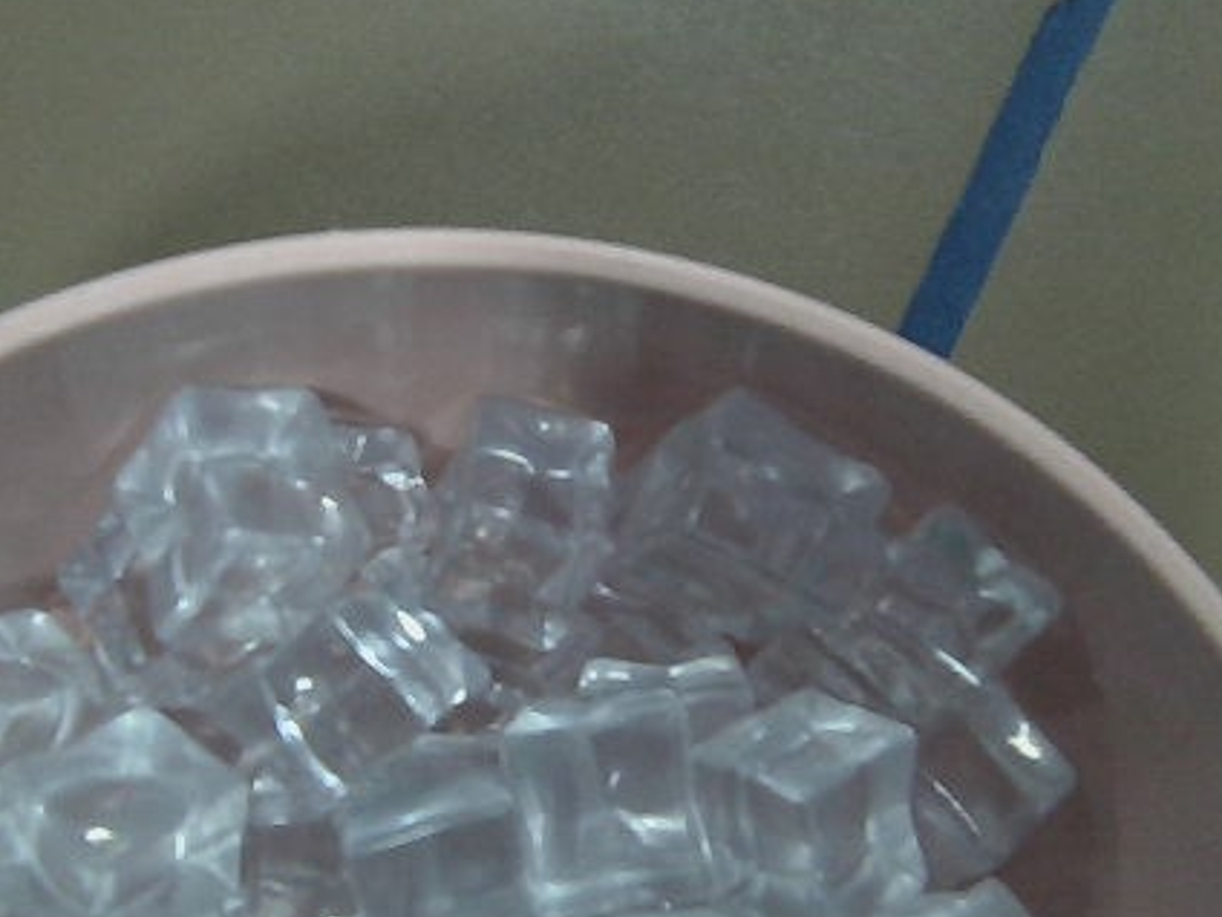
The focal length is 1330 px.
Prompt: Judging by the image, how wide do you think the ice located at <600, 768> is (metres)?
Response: 0.02 meters

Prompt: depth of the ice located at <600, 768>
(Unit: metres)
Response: 0.17 meters

